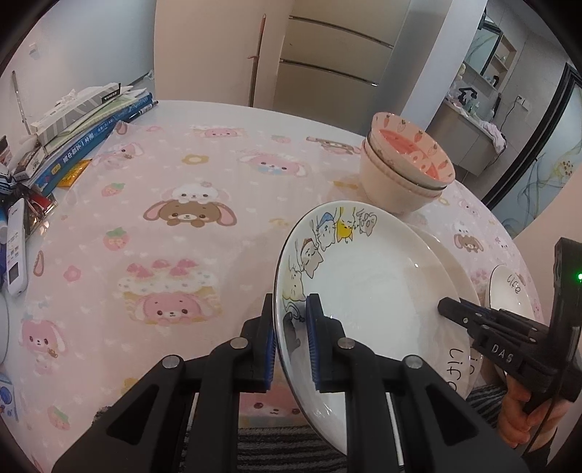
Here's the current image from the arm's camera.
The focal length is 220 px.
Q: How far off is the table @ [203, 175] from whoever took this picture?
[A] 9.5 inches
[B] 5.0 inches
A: [A]
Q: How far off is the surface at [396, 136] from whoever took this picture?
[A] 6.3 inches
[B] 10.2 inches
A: [B]
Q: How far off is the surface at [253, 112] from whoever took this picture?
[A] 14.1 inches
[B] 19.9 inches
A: [A]
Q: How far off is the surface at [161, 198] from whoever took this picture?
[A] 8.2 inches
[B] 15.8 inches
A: [A]
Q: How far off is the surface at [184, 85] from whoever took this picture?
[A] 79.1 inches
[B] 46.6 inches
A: [B]
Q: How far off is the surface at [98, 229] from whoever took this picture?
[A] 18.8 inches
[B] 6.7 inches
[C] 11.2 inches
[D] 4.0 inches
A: [B]
